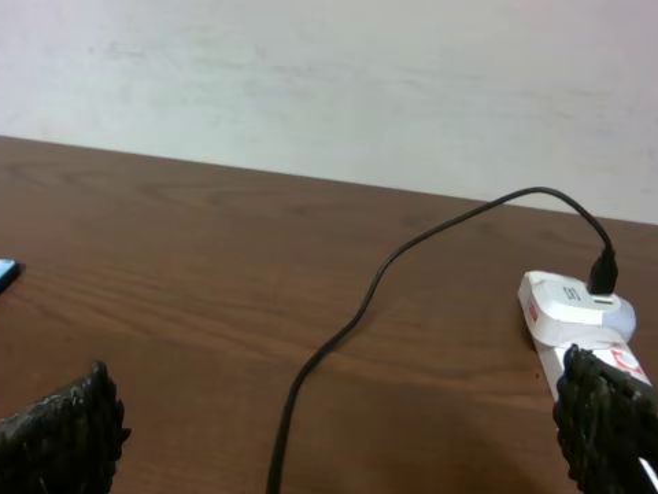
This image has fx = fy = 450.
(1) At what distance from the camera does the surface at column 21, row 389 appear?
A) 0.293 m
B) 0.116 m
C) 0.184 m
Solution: A
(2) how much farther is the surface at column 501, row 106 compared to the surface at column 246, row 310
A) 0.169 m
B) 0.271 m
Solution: A
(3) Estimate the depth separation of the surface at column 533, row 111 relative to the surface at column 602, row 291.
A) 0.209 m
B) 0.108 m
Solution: A
